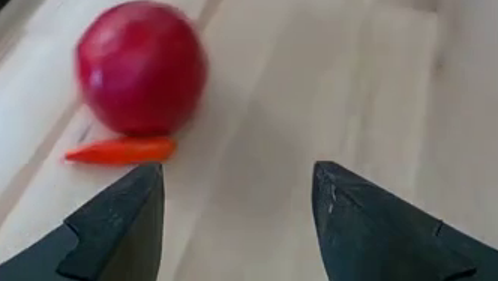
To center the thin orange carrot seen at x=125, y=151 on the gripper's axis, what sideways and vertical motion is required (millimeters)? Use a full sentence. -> It's 48 mm to the left and 51 mm down in the gripper's frame.
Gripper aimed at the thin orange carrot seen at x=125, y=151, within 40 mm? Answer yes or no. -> No
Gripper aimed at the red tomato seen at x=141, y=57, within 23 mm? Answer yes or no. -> No
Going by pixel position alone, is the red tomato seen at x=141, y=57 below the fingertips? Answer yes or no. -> No.
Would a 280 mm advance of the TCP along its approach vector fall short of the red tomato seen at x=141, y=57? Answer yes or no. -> No
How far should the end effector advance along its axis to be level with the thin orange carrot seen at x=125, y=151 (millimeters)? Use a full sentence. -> The along-axis distance from the fingertips to the thin orange carrot seen at x=125, y=151 works out to 125 mm.
